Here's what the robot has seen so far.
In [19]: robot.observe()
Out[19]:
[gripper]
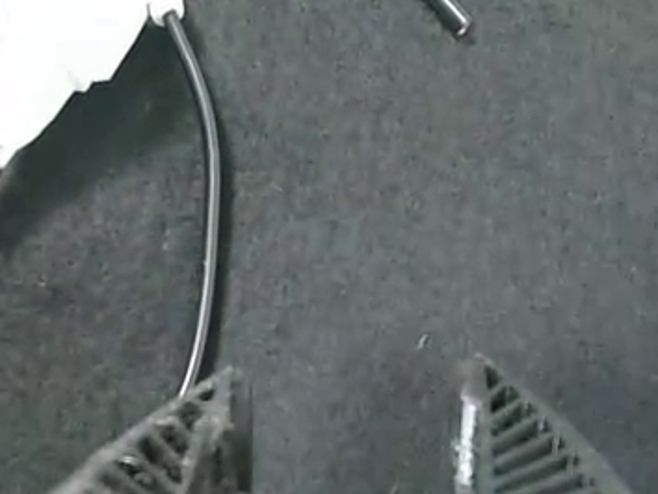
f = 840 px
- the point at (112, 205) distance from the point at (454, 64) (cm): 7.9
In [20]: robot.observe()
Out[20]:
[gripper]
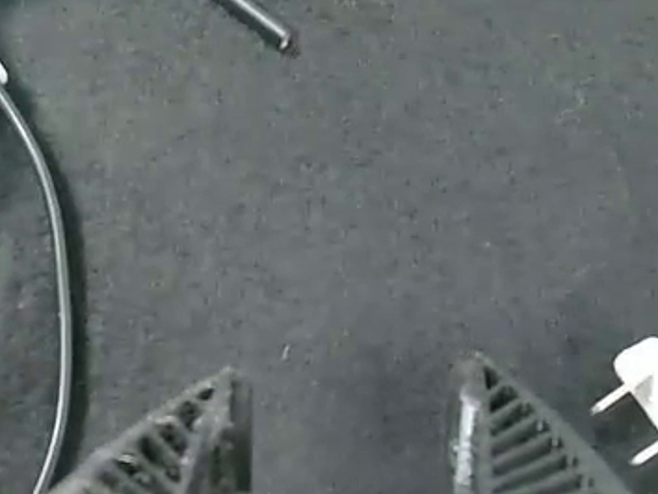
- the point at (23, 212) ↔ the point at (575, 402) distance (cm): 11.9
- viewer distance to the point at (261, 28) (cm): 19.0
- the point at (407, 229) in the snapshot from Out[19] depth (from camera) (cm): 17.4
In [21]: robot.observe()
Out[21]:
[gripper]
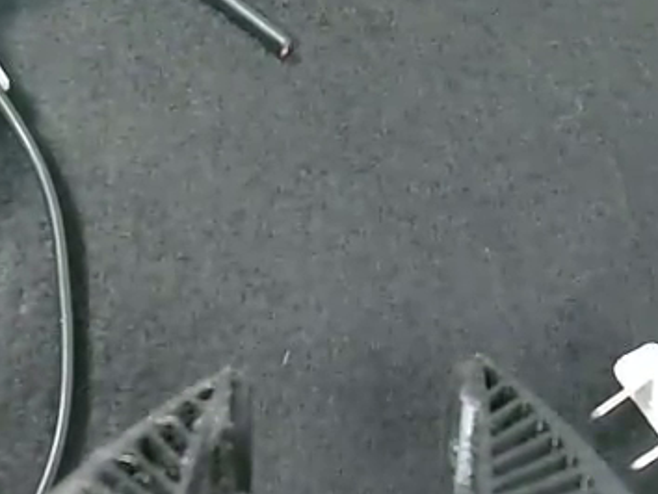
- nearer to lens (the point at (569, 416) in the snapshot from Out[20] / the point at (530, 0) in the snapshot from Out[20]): point at (569, 416) in the snapshot from Out[20]
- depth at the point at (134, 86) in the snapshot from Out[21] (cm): 18.8
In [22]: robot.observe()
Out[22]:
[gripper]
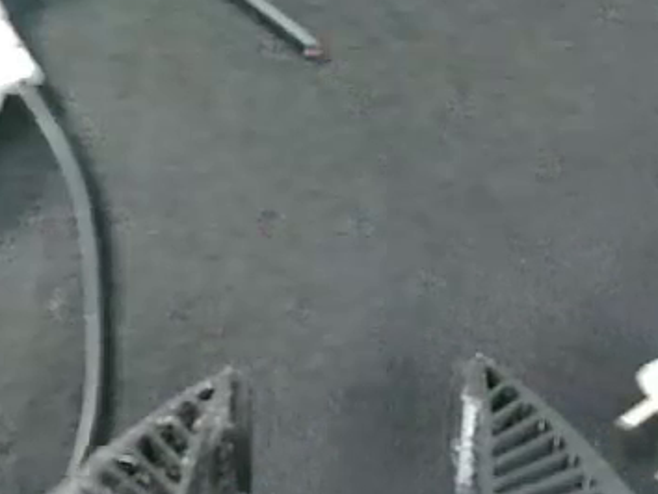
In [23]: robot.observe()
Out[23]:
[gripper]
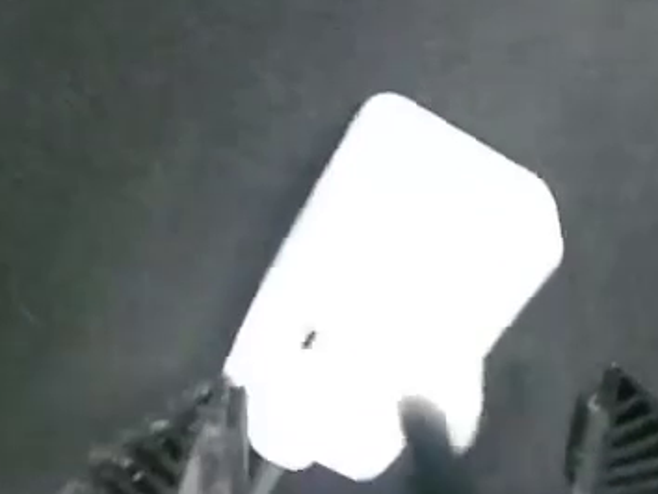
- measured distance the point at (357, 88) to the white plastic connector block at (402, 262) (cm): 2.5
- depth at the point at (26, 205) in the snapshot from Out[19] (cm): 16.8
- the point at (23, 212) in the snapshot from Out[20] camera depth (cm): 17.6
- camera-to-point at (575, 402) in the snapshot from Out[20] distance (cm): 16.6
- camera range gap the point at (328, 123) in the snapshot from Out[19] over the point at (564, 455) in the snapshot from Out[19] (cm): 7.3
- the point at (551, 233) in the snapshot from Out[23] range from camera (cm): 12.6
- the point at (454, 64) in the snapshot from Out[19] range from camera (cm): 18.6
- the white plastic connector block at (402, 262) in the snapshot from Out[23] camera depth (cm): 11.7
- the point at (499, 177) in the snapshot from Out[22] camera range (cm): 18.4
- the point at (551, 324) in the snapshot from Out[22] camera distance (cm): 17.3
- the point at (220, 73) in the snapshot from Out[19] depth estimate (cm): 18.1
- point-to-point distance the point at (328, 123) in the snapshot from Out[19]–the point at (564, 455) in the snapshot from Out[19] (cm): 9.5
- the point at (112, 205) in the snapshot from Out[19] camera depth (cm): 17.0
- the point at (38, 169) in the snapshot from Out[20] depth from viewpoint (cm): 17.4
